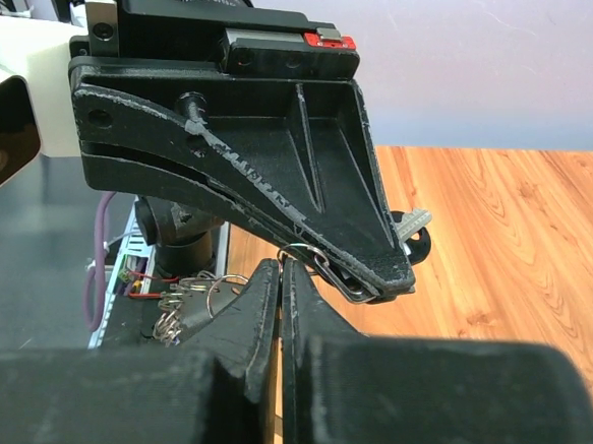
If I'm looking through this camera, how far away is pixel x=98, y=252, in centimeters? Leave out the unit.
50.4
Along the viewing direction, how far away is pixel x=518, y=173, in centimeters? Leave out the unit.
67.7
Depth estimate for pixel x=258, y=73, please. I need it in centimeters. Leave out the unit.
15.3
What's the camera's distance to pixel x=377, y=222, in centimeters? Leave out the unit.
15.2
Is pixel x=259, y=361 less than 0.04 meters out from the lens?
nope
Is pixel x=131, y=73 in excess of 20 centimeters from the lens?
nope
